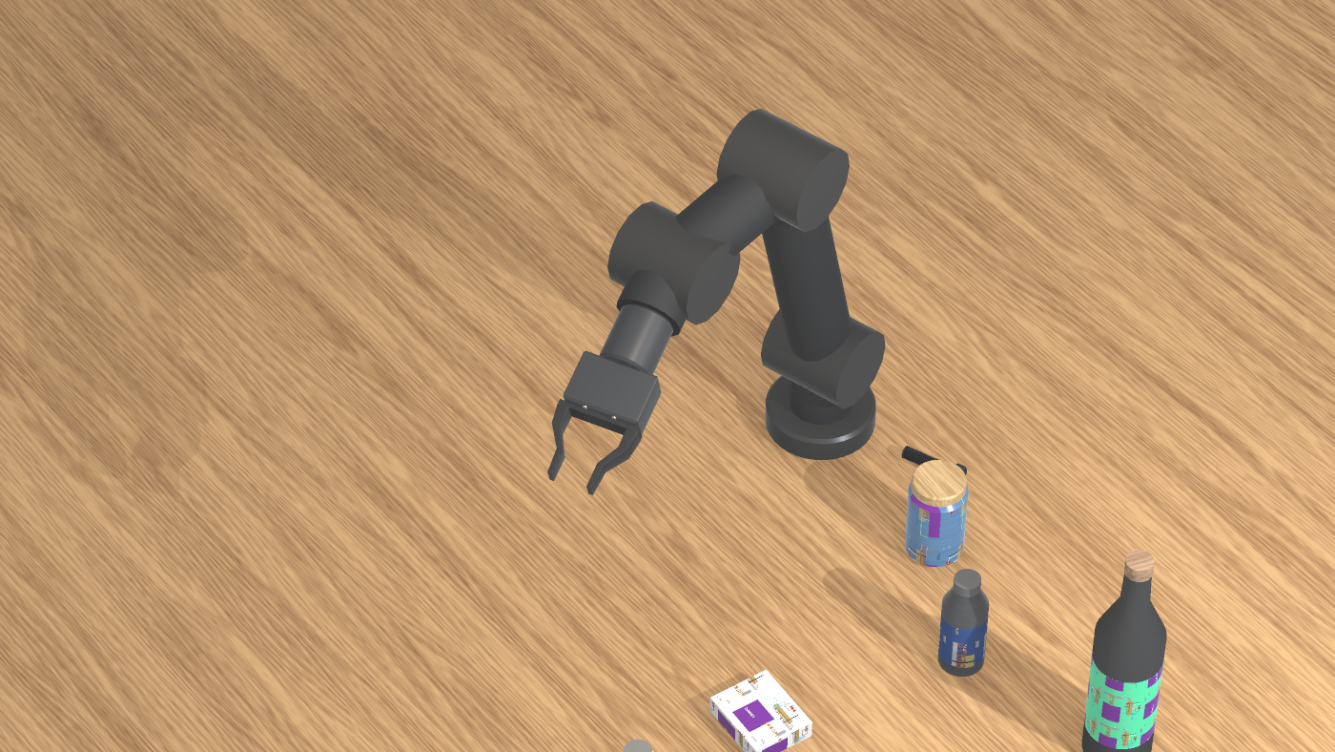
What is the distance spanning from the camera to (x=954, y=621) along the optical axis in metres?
4.62

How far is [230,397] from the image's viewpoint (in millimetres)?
4975

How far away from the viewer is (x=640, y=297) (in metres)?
4.52

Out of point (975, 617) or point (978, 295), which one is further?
point (978, 295)

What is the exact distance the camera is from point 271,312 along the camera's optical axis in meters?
5.07

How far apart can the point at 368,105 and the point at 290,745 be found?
1037 millimetres

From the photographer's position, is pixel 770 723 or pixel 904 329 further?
pixel 904 329

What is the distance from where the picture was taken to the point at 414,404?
4.97m

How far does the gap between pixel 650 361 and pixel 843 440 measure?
1.466 feet

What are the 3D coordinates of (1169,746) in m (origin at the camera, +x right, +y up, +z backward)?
(0.546, -0.403, -4.612)

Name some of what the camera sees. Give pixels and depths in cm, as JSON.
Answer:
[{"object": "jar", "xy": [936, 513], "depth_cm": 472.2}, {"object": "bottle", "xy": [1126, 666], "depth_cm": 446.1}]

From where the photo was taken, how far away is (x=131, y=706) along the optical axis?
464.5cm

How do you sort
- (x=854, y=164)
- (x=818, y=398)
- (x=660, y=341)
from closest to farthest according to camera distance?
1. (x=660, y=341)
2. (x=818, y=398)
3. (x=854, y=164)

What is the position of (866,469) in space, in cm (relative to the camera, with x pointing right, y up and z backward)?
(23.0, -10.7, -489.8)

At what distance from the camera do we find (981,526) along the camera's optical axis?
15.869 ft

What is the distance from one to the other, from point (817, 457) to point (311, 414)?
1.949 ft

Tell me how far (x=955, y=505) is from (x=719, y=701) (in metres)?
0.35

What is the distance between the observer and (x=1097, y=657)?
448.5cm
